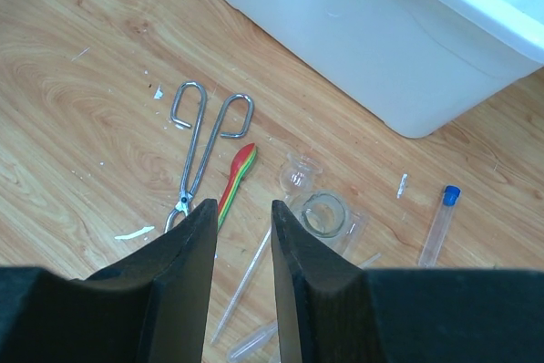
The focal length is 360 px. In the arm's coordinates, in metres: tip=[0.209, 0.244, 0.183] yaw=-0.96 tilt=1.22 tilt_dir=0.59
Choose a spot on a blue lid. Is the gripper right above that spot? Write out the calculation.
Blue lid: pixel (453, 191)
Where the gripper would land: (238, 252)
Error right in the picture ≈ 0.199 m
Error up in the picture ≈ 0.055 m
Picture right, in the arm's axes = (cos(yaw), sin(yaw)) = (cos(-0.96), sin(-0.96)) = (0.574, -0.819)
Picture up, in the arm's axes = (-sin(yaw), cos(yaw)) = (0.819, 0.574)
Move = error right · picture right + error up · picture up = 0.199 · (0.574, -0.819) + 0.055 · (0.819, 0.574) = (0.159, -0.131) m
New position = tip + move = (0.209, 0.244) + (0.159, -0.131) = (0.368, 0.113) m
Distance to move = √(0.159² + (-0.131)²) = 0.206 m
Lined up (within 0.02 m)? 0.206 ≥ 0.02, so no
